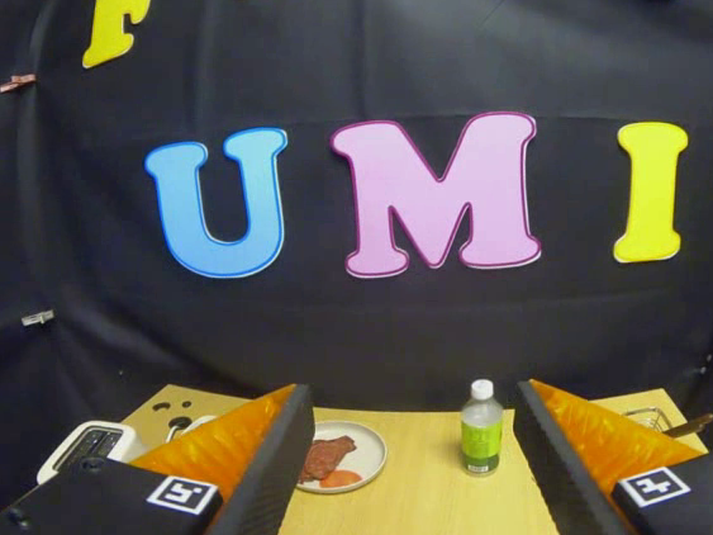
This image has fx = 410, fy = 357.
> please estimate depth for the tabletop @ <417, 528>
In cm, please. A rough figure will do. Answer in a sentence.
The camera is separated from the tabletop @ <417, 528> by 47 cm.
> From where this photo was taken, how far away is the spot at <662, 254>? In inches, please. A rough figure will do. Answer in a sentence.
The estimated depth of the spot at <662, 254> from the camera is 25 in.
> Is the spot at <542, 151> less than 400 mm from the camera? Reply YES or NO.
NO
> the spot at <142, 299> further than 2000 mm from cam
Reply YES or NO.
NO
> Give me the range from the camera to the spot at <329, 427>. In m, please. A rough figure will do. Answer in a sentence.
In this image, the depth of the spot at <329, 427> is roughly 0.72 m.
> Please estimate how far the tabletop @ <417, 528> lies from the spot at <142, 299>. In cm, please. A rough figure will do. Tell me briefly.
Straight-line distance, the tabletop @ <417, 528> to the spot at <142, 299>: 79 cm.
